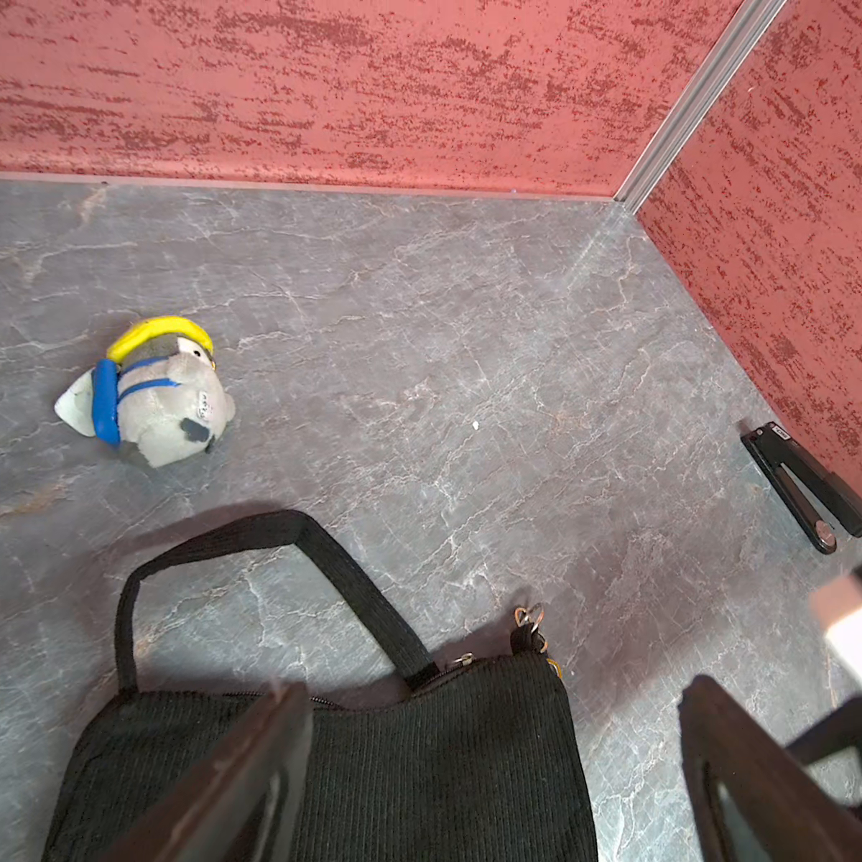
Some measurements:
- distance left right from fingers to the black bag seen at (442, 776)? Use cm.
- Left by 2.8 centimeters
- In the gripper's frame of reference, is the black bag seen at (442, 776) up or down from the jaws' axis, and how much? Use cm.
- Down by 19.5 centimeters
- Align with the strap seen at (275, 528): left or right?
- Left
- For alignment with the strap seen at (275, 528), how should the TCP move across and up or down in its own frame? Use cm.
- Left by 14.0 centimeters, down by 10.7 centimeters
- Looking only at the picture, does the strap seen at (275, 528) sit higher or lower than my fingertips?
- Higher
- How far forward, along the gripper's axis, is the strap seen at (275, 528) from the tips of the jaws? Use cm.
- 18.9 centimeters
